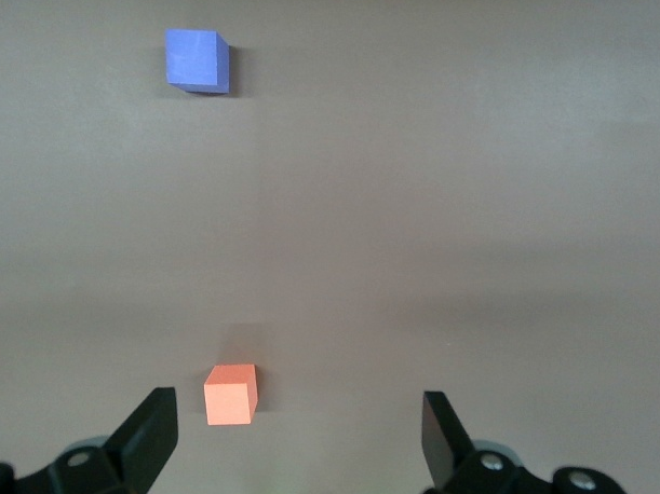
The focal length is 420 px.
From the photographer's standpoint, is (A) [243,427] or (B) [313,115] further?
(A) [243,427]

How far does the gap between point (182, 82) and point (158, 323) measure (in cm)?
34.1

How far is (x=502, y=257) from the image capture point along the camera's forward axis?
1.965ft

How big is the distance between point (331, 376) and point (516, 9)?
22.35 inches

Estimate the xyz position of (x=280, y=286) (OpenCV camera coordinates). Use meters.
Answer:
(-0.072, 0.057, 0.606)

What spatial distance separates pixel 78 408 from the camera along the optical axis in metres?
0.643

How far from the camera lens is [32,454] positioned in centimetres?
65.8

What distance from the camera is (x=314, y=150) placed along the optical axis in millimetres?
566

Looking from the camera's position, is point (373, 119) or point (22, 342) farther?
point (22, 342)

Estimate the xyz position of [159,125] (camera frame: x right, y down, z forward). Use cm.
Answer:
(-22.8, -16.3, 55.7)

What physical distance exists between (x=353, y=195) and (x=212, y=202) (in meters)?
0.196

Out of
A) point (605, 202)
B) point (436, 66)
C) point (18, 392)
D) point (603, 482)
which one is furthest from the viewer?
point (18, 392)

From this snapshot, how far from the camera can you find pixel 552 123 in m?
0.560

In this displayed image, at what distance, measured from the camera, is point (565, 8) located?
0.531 metres

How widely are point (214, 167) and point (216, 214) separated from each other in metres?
0.064

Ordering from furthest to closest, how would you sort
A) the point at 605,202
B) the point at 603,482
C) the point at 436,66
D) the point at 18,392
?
the point at 18,392 → the point at 605,202 → the point at 436,66 → the point at 603,482

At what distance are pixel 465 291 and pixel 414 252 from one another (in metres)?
0.097

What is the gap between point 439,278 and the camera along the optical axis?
1.984 feet

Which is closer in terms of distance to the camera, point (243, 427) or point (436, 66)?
point (436, 66)

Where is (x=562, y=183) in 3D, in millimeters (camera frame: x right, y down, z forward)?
(323, -88, 578)

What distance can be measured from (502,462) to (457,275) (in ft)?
1.712

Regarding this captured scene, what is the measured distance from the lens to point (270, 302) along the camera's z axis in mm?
611

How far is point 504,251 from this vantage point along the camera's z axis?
1.960 feet
